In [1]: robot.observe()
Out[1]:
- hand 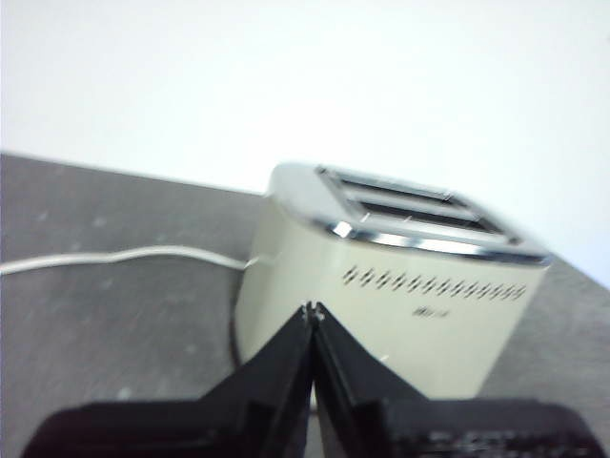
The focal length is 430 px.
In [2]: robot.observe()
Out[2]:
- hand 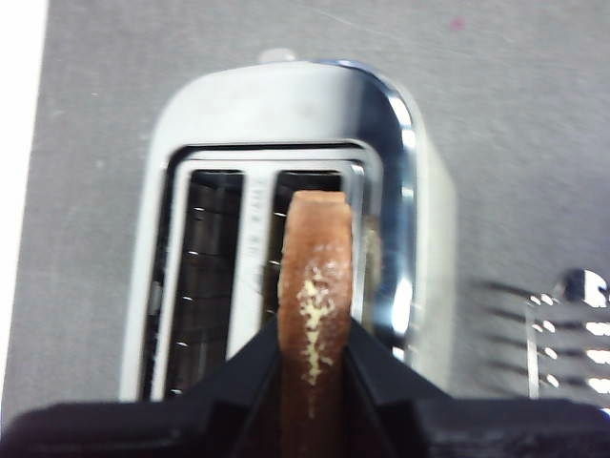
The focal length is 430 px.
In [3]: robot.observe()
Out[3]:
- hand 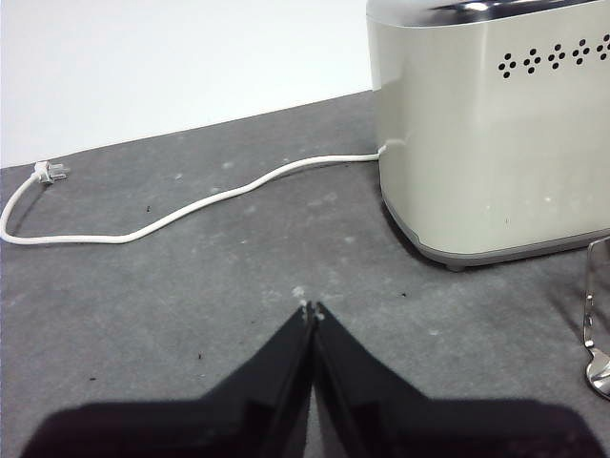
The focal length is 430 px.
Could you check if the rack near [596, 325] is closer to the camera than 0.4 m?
Yes.

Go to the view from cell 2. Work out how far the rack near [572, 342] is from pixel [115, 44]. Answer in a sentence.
As the crow flies, the rack near [572, 342] to pixel [115, 44] is 0.562 m.

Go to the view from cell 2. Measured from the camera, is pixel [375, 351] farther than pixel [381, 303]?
No.

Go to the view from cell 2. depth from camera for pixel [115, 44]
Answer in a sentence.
The depth of pixel [115, 44] is 0.525 m.

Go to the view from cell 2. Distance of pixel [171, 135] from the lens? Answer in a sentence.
Pixel [171, 135] has a depth from the camera of 0.247 m.

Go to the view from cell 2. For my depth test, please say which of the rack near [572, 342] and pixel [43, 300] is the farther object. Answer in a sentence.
Of the rack near [572, 342] and pixel [43, 300], the camera is farther from pixel [43, 300].

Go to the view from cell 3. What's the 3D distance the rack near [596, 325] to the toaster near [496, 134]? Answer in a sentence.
A straight line from the rack near [596, 325] to the toaster near [496, 134] would be 0.129 m long.

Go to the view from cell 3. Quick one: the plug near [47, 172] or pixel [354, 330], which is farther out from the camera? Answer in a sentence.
Of the two, pixel [354, 330] and the plug near [47, 172], the farther is the plug near [47, 172].

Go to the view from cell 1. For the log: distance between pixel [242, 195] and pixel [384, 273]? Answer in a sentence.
distance from pixel [242, 195] to pixel [384, 273] is roughly 0.540 m

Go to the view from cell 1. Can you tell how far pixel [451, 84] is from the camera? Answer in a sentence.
Pixel [451, 84] appears at a camera distance of 0.777 m.

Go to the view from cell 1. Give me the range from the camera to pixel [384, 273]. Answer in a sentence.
Measured from the camera, pixel [384, 273] is 0.309 m away.

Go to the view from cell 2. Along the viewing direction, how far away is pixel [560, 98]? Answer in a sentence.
The depth at pixel [560, 98] is 0.325 m.

